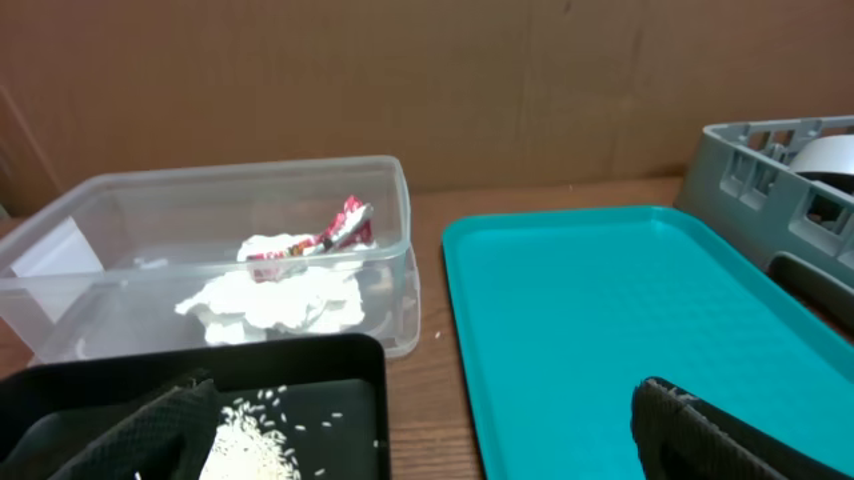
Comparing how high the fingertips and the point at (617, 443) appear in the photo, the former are higher.
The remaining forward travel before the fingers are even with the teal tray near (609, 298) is 278 millimeters.
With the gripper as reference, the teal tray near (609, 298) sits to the right.
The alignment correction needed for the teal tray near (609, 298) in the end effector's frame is 174 millimeters to the right and 158 millimeters down.
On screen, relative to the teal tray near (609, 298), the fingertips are lower.
